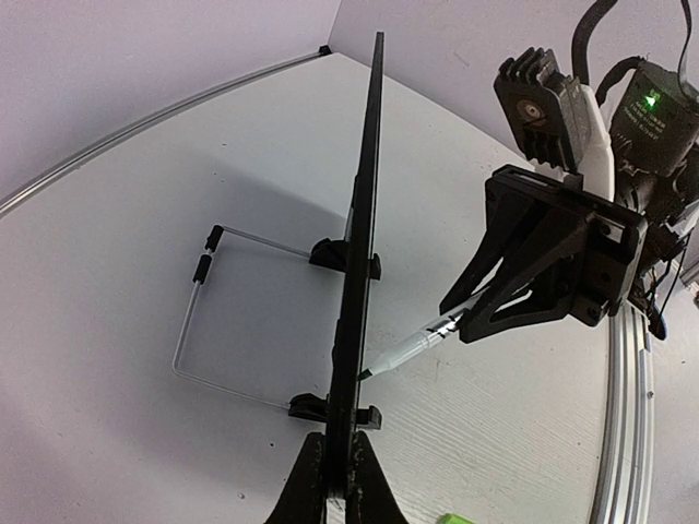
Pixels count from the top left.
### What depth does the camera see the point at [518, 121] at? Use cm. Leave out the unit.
15

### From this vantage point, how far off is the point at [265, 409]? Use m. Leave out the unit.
0.27

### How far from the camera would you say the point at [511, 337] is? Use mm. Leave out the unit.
390

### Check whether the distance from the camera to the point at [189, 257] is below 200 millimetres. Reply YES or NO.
NO

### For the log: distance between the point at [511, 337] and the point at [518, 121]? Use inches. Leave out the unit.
12

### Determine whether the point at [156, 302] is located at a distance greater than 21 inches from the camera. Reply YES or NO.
NO

